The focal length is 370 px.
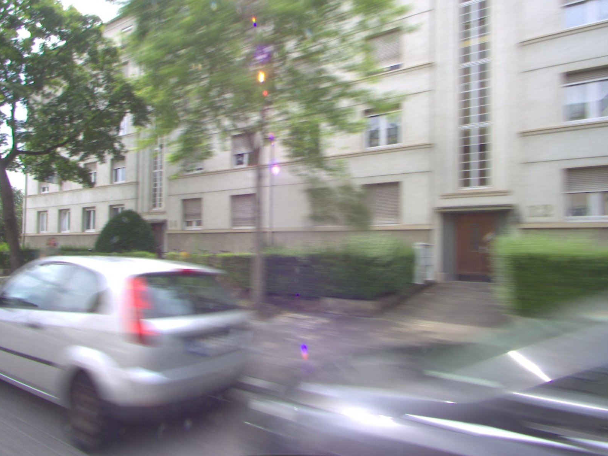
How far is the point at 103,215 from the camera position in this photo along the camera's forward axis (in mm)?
24487

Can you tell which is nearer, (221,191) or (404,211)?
(404,211)

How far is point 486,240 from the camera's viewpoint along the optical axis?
14.0m

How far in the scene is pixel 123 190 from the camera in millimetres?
23582

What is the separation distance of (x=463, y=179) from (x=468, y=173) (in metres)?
0.28

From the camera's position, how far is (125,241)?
15.1 m

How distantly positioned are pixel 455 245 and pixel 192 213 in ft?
44.9

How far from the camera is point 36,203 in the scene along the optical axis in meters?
29.0

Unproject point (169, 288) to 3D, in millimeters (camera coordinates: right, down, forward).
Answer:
(-1569, 676, 4255)

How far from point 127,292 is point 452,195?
13.2 m

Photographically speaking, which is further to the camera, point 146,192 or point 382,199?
point 146,192

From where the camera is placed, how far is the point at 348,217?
52.5 ft

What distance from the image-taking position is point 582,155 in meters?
12.3

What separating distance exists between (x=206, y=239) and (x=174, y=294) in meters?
16.0

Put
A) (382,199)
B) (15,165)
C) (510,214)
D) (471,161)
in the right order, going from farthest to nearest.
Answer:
(15,165) > (471,161) > (382,199) > (510,214)

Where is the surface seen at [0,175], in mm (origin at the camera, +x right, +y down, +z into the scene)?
(-11874, -1959, 14028)

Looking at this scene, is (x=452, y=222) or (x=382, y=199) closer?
(x=452, y=222)

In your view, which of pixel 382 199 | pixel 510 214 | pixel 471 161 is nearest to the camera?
pixel 510 214

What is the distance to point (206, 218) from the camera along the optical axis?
65.4 ft

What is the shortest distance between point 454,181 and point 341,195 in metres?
4.46

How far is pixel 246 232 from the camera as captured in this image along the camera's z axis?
1854cm

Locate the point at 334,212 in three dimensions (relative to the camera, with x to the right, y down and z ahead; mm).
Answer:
(1305, -653, 16357)

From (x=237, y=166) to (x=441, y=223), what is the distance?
10439mm
